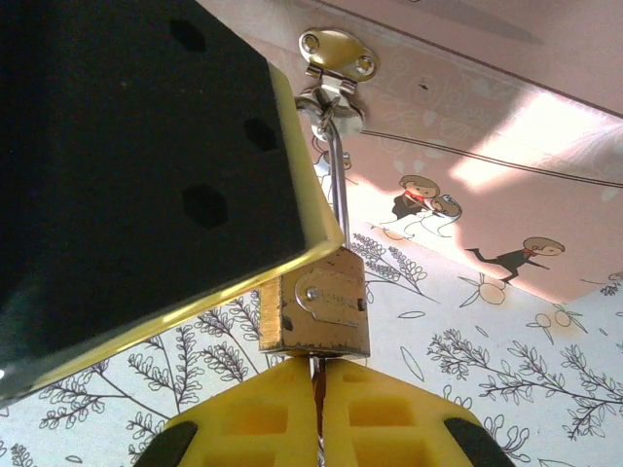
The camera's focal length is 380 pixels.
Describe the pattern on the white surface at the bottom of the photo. It has dark line drawings of leafy, branching plants.
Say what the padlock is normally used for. It is used to lock something shut so that it can't be opened without a key.
At what distance from the camera does the padlock at pixel x=316, y=309 appear? 7.8 cm
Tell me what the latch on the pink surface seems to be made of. It seems to be made of shiny metal.
